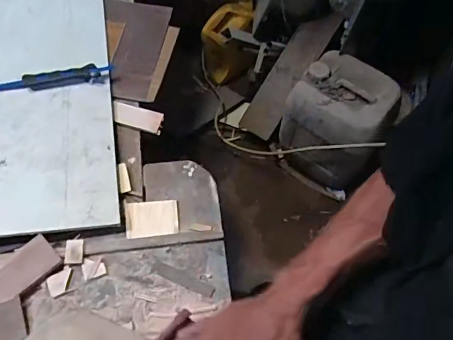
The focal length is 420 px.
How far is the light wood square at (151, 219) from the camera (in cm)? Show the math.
Opposite edges: (125, 219), (178, 219)
Actual span ≈ 7.7 cm
Apparent span = 178 − 125 = 53 px
Depth = focal length × actual span / apparent span = 420 × 7.7 / 53 = 61.0 cm
